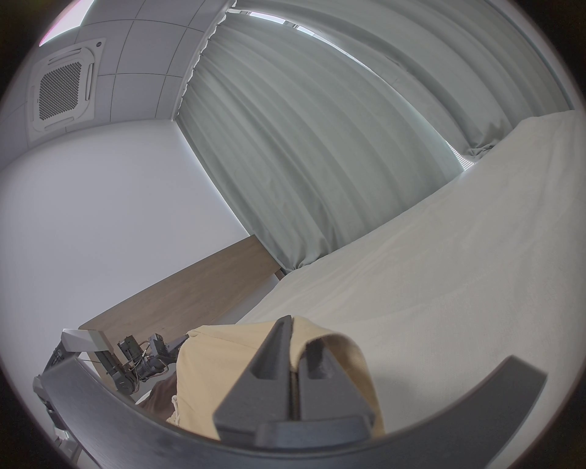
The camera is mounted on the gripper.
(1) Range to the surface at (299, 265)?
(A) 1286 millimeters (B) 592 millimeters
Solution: A
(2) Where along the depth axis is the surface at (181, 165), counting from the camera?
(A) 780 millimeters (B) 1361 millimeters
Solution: B
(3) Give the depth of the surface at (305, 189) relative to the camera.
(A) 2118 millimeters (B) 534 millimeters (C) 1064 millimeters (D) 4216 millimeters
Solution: C
